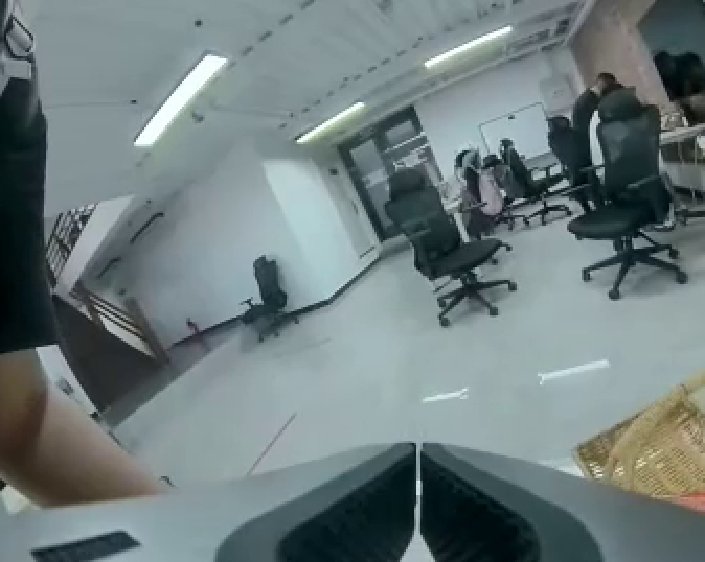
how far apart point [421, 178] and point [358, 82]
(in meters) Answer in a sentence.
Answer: The Euclidean distance from point [421, 178] to point [358, 82] measures 2.52 m.
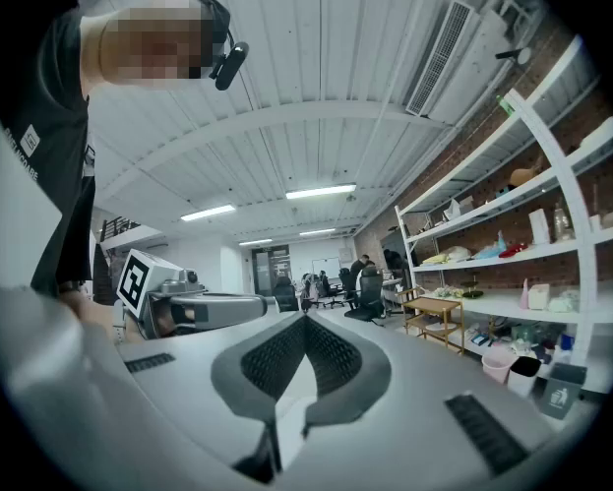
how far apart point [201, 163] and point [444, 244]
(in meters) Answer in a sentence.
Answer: The Euclidean distance from point [201, 163] to point [444, 244] measures 3.81 m.
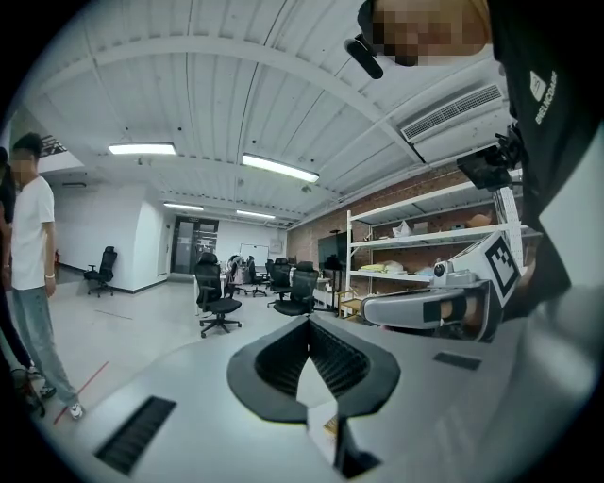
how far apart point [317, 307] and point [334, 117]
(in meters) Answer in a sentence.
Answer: The Euclidean distance from point [317, 307] to point [334, 117] measures 3.65 m.
